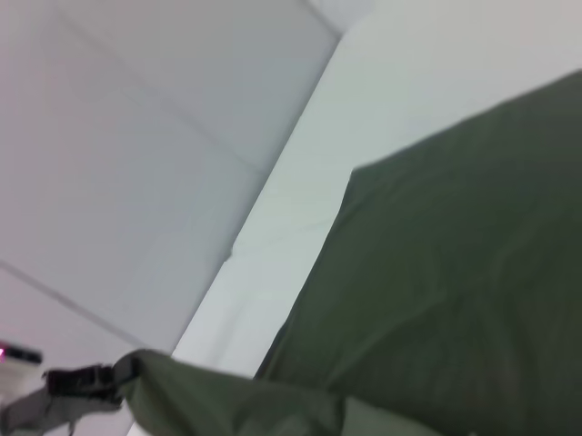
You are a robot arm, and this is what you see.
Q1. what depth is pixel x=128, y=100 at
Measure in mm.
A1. Roughly 984 mm

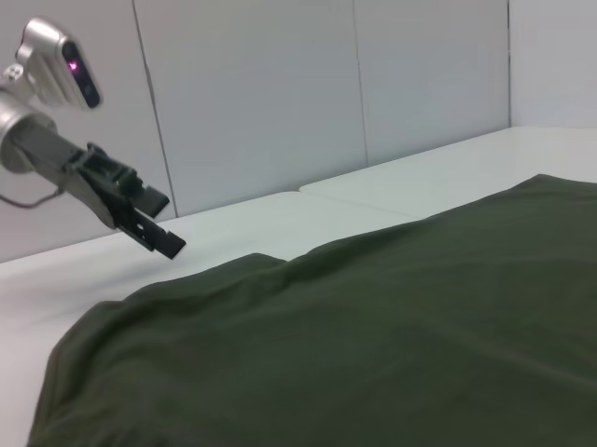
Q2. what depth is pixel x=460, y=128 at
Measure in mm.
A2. Roughly 1209 mm

